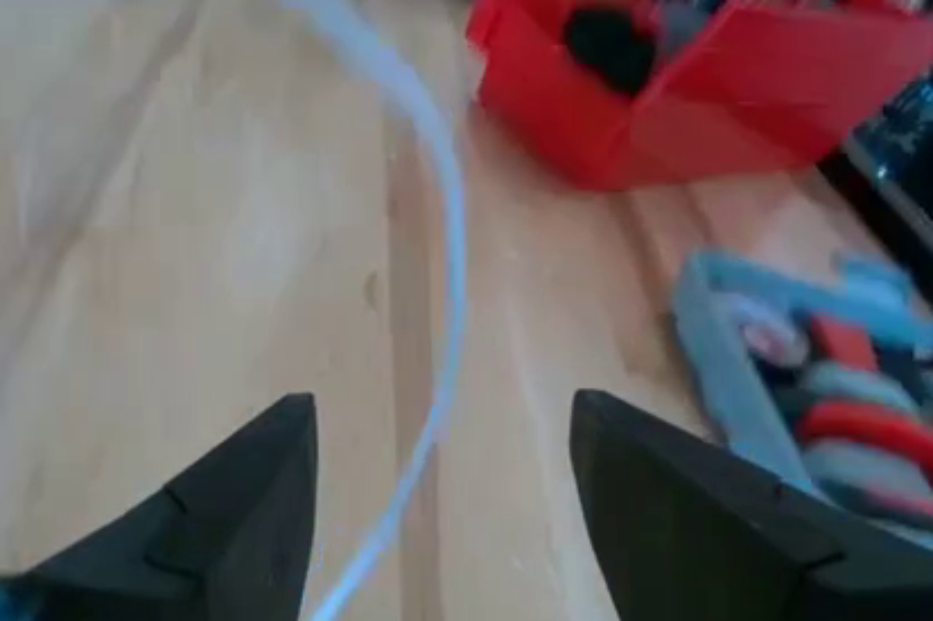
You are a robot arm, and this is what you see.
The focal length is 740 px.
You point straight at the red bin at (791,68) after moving 0.176 m to the right and 0.040 m up.
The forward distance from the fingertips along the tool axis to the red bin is 0.249 m.
